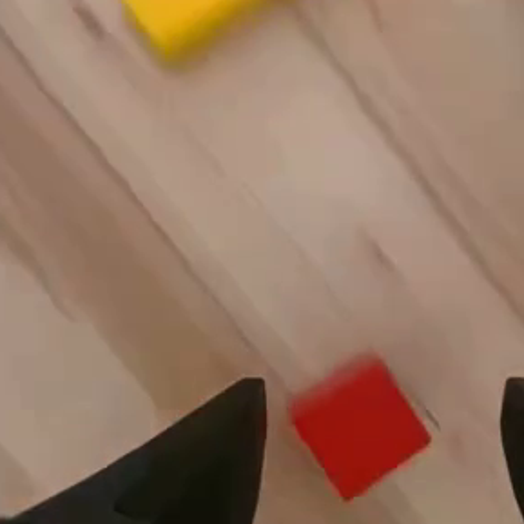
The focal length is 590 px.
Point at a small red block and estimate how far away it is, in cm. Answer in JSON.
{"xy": [361, 425], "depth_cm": 17.2}
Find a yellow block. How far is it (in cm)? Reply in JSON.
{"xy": [207, 6], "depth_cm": 17.3}
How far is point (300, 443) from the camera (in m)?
0.185
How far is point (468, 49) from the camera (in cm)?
19.4
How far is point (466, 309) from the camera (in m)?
0.192
